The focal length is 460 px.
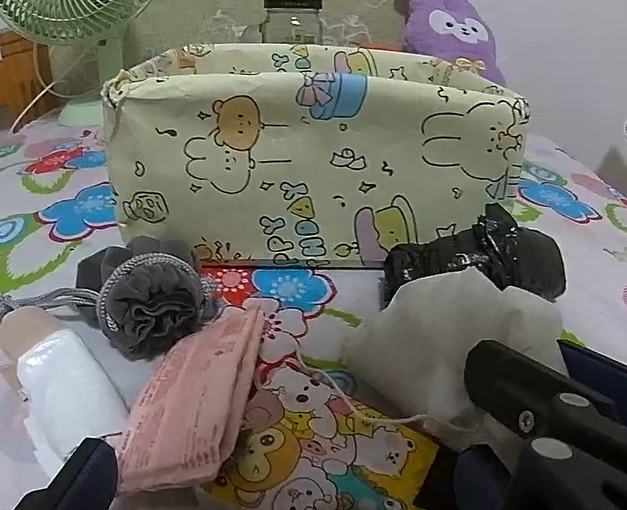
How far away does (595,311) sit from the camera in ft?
0.716

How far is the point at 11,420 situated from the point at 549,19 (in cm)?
86.5

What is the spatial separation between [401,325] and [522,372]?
0.048 m

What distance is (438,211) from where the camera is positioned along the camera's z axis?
214 mm

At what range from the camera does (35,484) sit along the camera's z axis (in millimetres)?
116

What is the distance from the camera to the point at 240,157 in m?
0.192

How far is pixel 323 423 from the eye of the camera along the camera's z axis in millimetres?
120

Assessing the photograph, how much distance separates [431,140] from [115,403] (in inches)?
6.51

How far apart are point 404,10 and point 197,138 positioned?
0.583m

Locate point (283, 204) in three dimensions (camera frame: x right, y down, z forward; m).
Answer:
(-0.014, -0.023, 0.207)

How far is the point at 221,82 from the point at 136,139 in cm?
4.4

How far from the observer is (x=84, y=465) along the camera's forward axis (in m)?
0.082

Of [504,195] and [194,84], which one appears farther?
[504,195]

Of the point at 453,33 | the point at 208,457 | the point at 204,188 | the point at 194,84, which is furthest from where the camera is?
the point at 453,33

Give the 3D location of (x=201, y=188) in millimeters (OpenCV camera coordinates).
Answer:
(-49, -30, 197)

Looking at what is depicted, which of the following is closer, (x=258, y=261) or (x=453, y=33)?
(x=258, y=261)

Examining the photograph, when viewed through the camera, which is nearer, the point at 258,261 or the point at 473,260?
the point at 473,260

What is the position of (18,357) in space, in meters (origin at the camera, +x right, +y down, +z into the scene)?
(-0.115, 0.037, 0.148)

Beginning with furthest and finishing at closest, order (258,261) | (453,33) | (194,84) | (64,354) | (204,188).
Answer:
(453,33) → (258,261) → (204,188) → (194,84) → (64,354)

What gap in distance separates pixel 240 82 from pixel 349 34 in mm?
549

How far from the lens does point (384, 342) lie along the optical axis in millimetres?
143

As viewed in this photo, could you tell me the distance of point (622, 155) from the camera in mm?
775

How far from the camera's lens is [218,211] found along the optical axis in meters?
0.204
